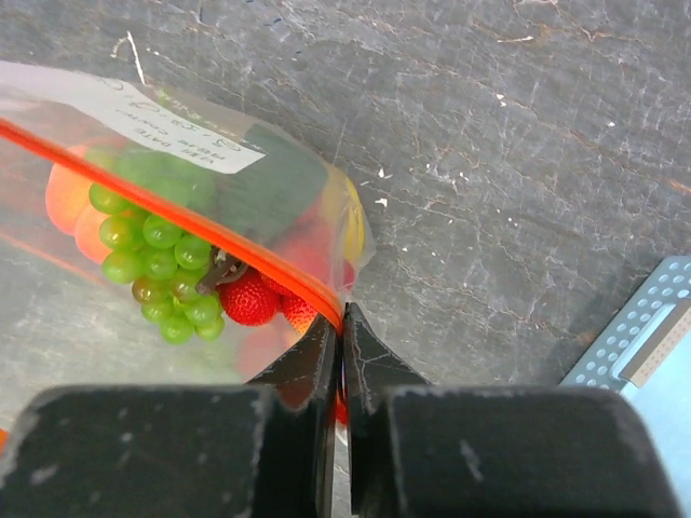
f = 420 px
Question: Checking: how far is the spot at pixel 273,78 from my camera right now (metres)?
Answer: Around 0.358 metres.

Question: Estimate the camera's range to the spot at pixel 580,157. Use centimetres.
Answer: Around 38.5 centimetres.

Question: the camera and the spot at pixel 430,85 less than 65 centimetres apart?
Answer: Yes.

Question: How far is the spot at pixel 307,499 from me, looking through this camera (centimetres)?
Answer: Around 6.1 centimetres.

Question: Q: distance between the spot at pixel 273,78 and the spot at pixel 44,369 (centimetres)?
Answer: Around 31.2 centimetres.

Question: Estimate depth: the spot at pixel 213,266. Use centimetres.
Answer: Around 22.5 centimetres.

